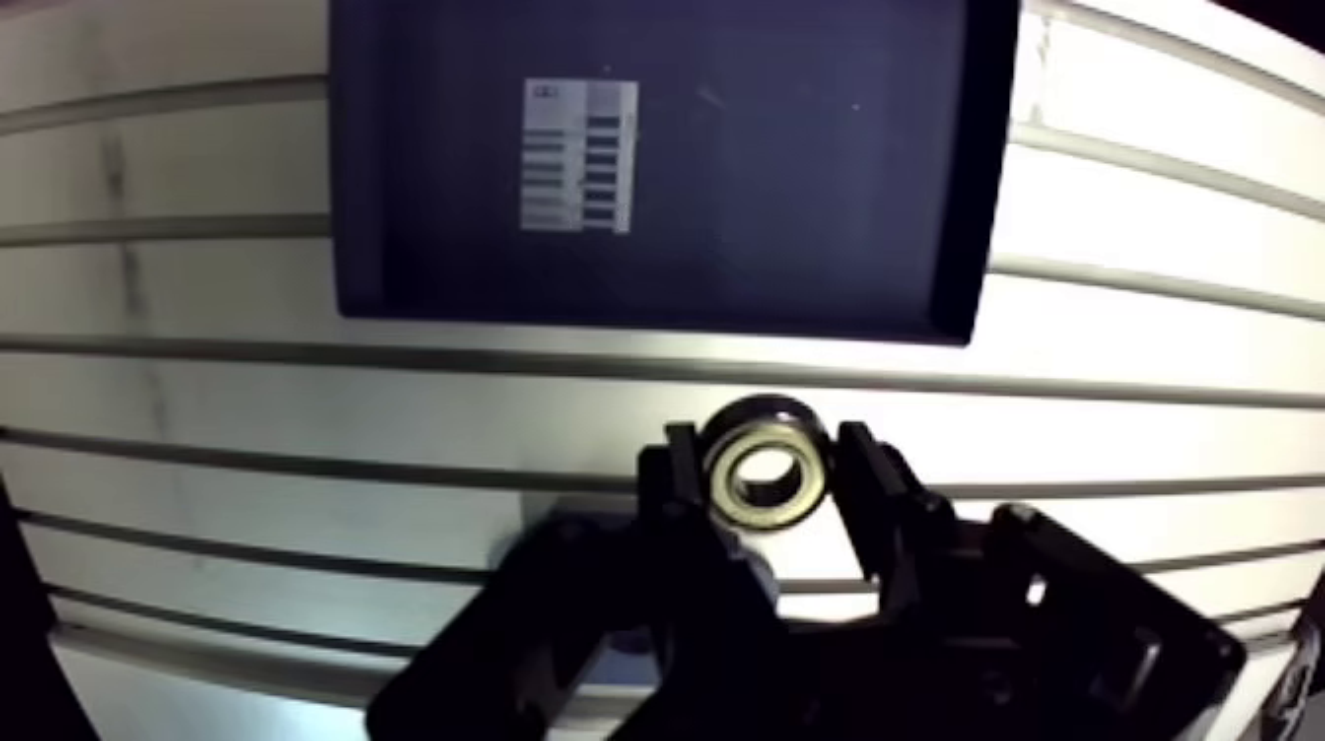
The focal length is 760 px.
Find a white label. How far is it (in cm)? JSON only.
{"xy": [582, 111], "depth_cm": 22.9}
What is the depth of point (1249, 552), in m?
0.329
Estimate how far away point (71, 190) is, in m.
0.237
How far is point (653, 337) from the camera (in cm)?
26.8
